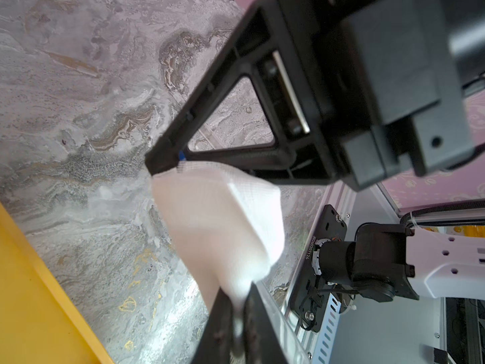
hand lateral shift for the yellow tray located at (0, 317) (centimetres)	18.6 left
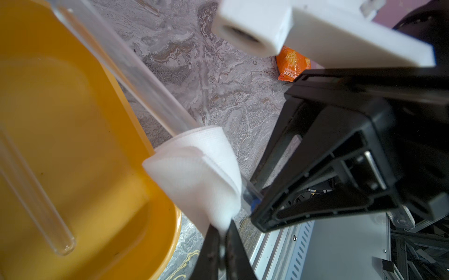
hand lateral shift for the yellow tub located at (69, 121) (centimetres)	16.4 left
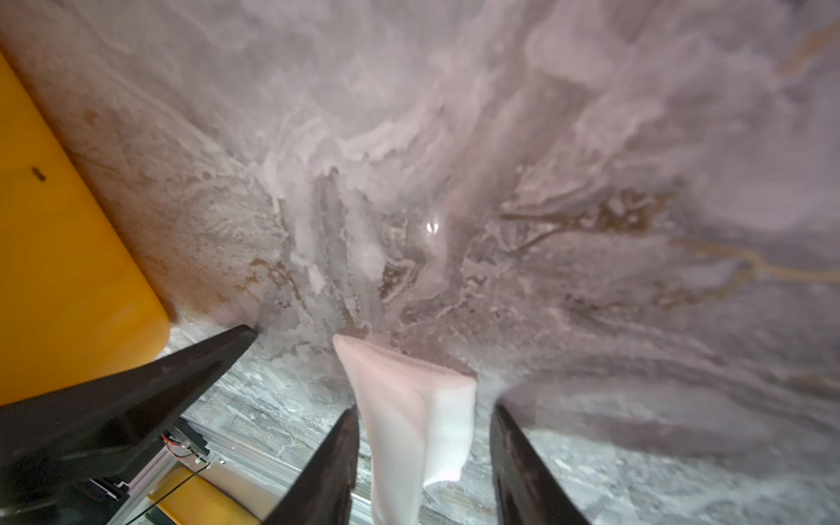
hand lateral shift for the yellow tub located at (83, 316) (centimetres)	14.1 left
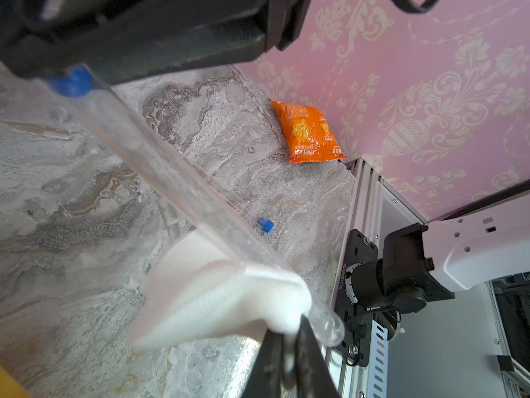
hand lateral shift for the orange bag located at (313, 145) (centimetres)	4.5 right
